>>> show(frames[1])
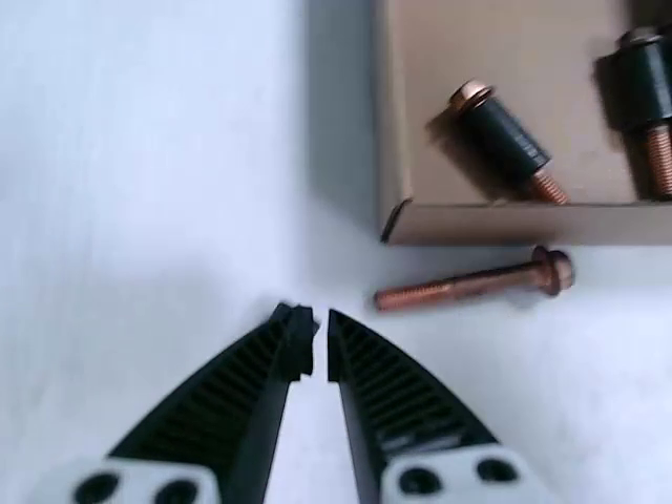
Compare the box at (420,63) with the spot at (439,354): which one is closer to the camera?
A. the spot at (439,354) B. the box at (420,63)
A
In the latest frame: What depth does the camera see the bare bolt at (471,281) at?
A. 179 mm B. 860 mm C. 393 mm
A
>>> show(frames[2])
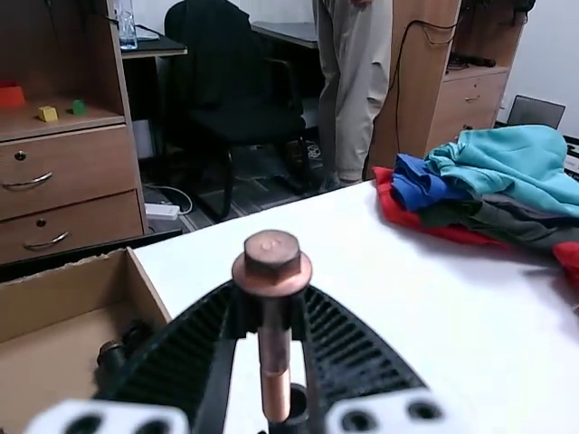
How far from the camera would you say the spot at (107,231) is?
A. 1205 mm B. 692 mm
A
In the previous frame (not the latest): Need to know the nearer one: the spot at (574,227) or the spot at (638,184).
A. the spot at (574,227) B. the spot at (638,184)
A
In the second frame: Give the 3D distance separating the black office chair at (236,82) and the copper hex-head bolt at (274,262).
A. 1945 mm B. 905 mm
A
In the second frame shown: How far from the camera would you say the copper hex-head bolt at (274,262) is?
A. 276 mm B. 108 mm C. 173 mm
B
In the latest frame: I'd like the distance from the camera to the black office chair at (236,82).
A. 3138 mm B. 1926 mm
B
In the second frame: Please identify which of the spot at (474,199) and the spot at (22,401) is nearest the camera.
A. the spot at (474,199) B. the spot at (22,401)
B
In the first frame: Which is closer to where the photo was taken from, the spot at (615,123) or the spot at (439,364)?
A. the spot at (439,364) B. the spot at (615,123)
A
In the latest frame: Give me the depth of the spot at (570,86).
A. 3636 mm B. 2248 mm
B
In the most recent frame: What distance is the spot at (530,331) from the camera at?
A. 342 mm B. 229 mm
A
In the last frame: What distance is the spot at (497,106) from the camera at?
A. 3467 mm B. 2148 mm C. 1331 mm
B
